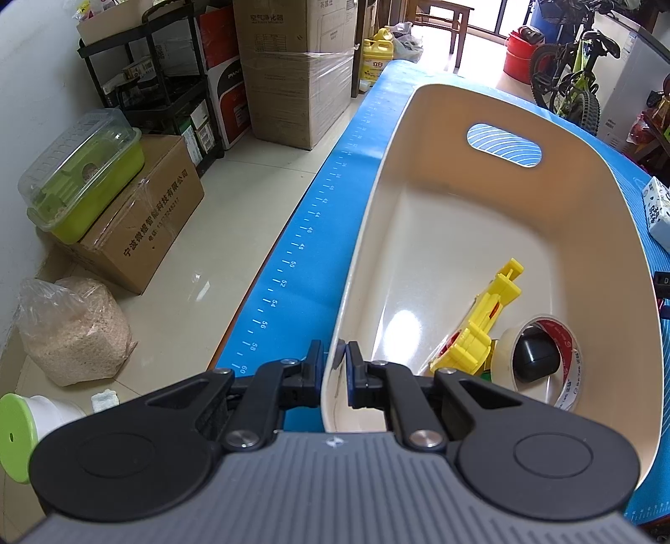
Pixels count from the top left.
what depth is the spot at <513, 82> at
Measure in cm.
The depth is 149.9cm.
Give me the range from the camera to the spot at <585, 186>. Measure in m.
Somewhere near 0.219m.
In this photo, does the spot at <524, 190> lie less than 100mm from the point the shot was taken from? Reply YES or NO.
NO
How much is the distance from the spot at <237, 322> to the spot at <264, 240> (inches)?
It comes to 23.7in.
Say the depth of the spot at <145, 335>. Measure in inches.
It's about 25.9in away.
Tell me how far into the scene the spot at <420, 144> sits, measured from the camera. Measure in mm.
Maybe 270mm.
